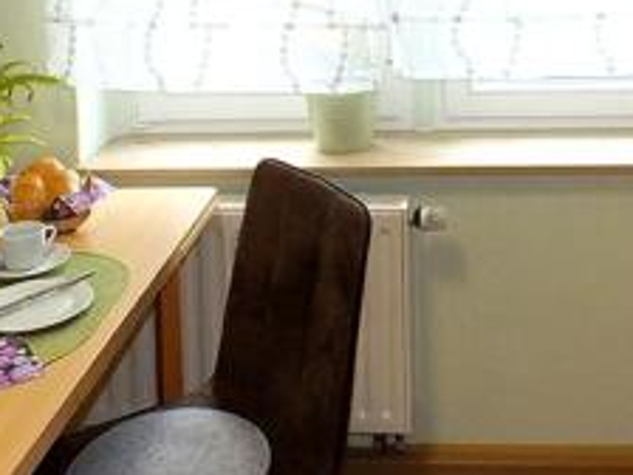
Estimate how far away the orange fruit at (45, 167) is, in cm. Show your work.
Opposite edges: (23, 169), (66, 164)
True size ~ 7.8 cm
Size in pixels = sqrt((66 - 23)**2 + (169 - 164)**2) = 43 px
Focal length ~ 1320 px
Distance from the camera = focal length * true size / size in pixels = 1320 * 7.8 / 43 = 239.4 cm
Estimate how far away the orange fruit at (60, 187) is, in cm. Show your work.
Opposite edges: (46, 187), (82, 180)
True size ~ 6.7 cm
Size in pixels = sqrt((82 - 46)**2 + (187 - 180)**2) = 37 px
Distance from the camera = focal length * true size / size in pixels = 1320 * 6.7 / 37 = 239.0 cm
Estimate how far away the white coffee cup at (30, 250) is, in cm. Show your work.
Opposite edges: (0, 247), (53, 247)
True size ~ 9.1 cm
Size in pixels = 53 - 0 = 53 px
Distance from the camera = focal length * true size / size in pixels = 1320 * 9.1 / 53 = 226.6 cm
